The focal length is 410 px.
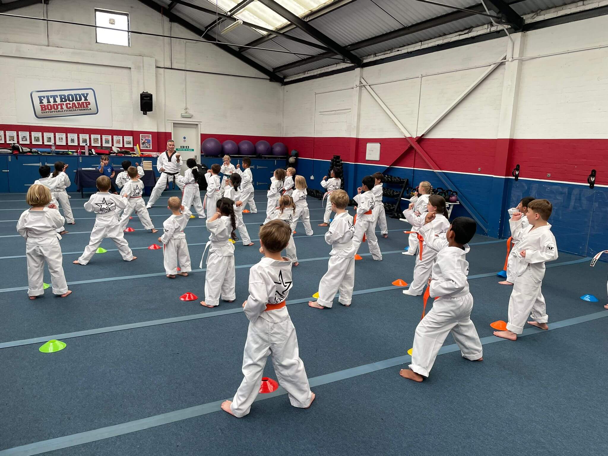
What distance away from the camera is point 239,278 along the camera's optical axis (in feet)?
21.9

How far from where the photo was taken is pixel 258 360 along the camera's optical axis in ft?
10.5

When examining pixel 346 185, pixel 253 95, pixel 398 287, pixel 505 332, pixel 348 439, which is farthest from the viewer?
pixel 253 95

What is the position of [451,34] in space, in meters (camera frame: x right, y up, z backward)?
(4.07, 5.33, -11.26)

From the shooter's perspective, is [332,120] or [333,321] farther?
[332,120]

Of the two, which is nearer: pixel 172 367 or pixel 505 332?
pixel 172 367

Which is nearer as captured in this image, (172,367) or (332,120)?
(172,367)

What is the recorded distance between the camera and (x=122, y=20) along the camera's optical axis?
16.0 metres

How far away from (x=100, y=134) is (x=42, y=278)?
12.5m

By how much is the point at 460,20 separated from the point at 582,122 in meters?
4.07

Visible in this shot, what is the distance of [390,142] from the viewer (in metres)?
13.8

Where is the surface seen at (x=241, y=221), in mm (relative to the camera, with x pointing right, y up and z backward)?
(-1347, 151, -8859)

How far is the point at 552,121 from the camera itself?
926cm

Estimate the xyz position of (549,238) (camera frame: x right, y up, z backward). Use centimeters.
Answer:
(283, -12, -471)

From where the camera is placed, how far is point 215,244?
5469 mm

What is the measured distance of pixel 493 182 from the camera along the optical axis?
10.6 metres

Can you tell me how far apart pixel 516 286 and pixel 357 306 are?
2017mm

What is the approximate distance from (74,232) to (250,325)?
791 centimetres

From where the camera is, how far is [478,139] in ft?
35.9

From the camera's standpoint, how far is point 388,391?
3730mm

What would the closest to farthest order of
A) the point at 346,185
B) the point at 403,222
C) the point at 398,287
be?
1. the point at 398,287
2. the point at 403,222
3. the point at 346,185

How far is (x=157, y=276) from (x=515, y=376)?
206 inches

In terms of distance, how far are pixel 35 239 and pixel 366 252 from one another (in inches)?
238
